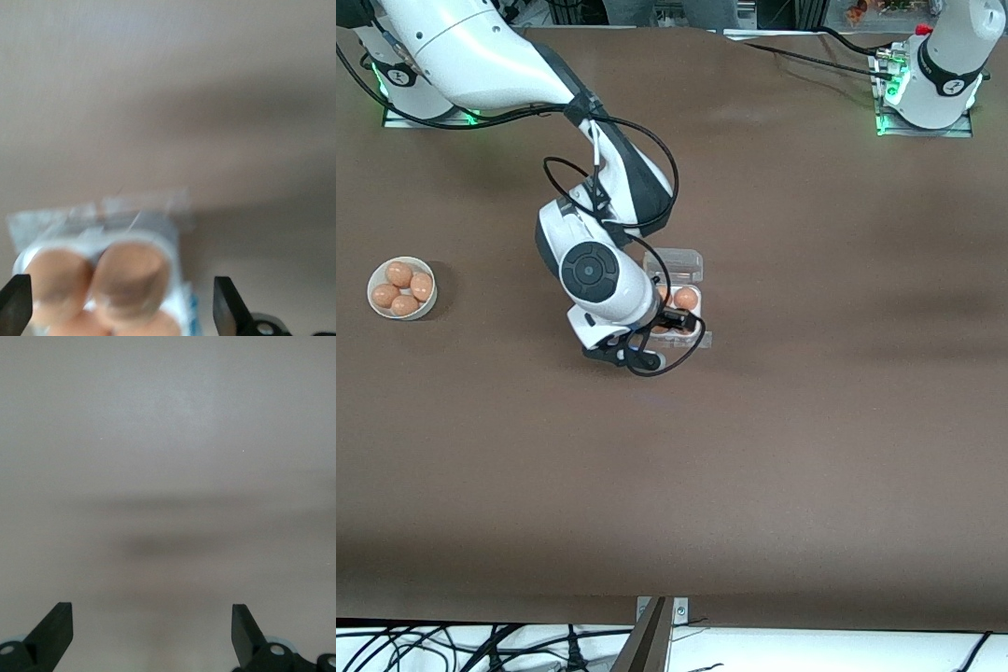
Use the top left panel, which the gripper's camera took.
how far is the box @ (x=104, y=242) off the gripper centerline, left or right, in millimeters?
12 mm left, more or less.
